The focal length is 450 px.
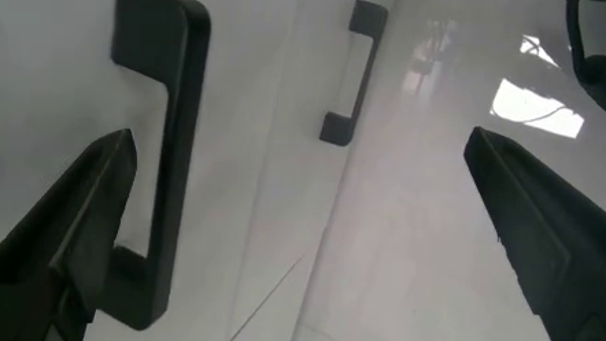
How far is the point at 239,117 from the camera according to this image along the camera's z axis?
216 millimetres

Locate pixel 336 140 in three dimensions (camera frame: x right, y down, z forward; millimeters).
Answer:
(24, -23, 344)

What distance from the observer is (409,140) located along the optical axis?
541mm

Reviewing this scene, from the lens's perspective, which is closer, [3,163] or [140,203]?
[3,163]

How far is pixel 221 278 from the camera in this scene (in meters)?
0.267

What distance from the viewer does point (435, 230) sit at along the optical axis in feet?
1.828

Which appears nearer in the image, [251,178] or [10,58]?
[10,58]

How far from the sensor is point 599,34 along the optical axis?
0.442 meters

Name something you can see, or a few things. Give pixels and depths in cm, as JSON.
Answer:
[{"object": "black handle", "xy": [169, 147], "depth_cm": 13.6}]

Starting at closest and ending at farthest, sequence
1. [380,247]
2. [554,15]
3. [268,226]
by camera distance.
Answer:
1. [268,226]
2. [554,15]
3. [380,247]

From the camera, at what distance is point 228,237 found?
0.833ft

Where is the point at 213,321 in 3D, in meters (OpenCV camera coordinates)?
(-0.058, 0.096, 0.280)

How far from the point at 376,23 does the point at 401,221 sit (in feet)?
1.031

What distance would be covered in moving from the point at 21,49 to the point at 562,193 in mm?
129

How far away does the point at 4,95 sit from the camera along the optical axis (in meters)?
0.105

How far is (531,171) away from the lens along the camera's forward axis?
0.335 ft

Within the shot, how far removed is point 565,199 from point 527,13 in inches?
17.25

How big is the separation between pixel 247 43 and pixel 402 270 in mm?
456
